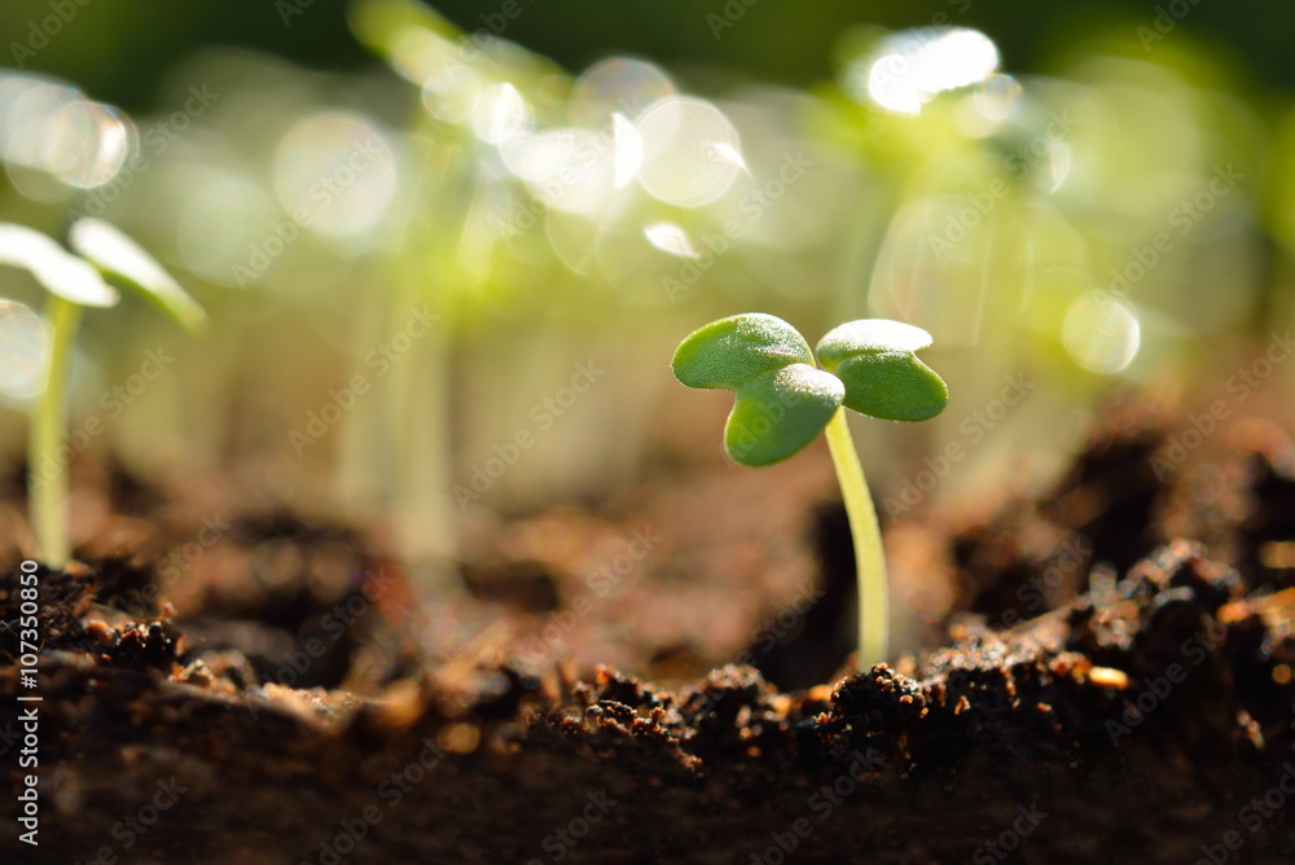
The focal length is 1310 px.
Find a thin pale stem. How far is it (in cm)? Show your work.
Position in the image: (53, 439)
Edges: (45, 563), (58, 297)
Span in the image = √((58 − 45)² + (563 − 297)²) = 266 px
Physical span ≈ 2.3 cm
Depth = focal length × physical span ÷ span in the image = 1310 × 2.3 ÷ 266 = 11.3 cm
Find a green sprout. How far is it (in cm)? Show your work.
Position in the image: (817, 408)
Edges: (758, 312), (885, 659)
Span in the image = √((885 − 758)² + (659 − 312)²) = 370 px
Physical span ≈ 2.6 cm
Depth = focal length × physical span ÷ span in the image = 1310 × 2.6 ÷ 370 = 9.2 cm
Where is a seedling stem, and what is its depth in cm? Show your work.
Position in the image: (861, 543)
Edges: (841, 408), (879, 662)
Span in the image = √((879 − 841)² + (662 − 408)²) = 257 px
Physical span ≈ 2.0 cm
Depth = focal length × physical span ÷ span in the image = 1310 × 2.0 ÷ 257 = 10.2 cm
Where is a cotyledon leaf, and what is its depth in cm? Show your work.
Position in the image: (760, 385)
Edges: (705, 326), (813, 438)
Span in the image = √((813 − 705)² + (438 − 326)²) = 156 px
Physical span ≈ 1.1 cm
Depth = focal length × physical span ÷ span in the image = 1310 × 1.1 ÷ 156 = 9.2 cm
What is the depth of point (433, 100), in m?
0.156
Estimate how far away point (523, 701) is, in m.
0.093
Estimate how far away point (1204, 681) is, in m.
0.101
